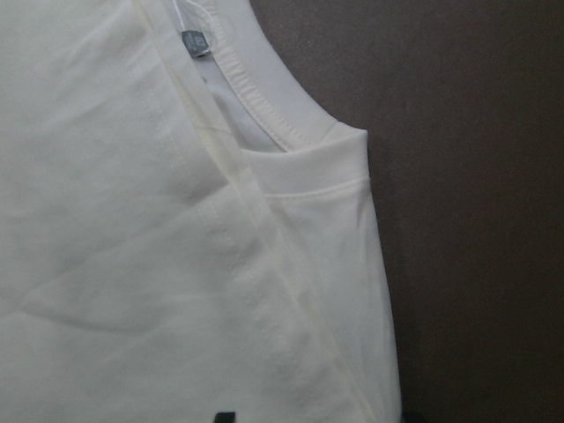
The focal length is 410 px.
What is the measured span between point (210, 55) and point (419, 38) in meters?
0.10

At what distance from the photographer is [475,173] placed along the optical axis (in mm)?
179

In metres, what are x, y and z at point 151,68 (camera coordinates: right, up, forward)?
(-0.067, 0.072, 0.207)

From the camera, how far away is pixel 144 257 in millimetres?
185

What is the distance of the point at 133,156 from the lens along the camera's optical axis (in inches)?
7.76

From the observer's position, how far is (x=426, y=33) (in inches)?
7.80

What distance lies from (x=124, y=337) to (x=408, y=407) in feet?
0.40

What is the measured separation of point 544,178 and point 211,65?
0.16 m

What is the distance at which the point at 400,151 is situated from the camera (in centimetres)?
18.5

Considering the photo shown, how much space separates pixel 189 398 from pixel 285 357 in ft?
0.14

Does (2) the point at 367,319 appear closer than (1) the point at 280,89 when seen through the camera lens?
Yes

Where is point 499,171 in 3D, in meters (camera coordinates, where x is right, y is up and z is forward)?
(0.095, 0.017, 0.178)

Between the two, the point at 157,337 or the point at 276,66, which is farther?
the point at 276,66

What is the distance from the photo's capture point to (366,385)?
0.532ft

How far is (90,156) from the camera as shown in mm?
200

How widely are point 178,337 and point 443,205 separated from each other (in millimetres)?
128

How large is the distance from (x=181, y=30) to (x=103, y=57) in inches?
1.71

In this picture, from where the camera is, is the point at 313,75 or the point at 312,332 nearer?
the point at 312,332

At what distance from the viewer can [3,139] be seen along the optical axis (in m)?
0.21

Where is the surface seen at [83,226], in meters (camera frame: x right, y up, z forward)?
(-0.094, -0.008, 0.192)

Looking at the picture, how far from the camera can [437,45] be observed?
0.643ft
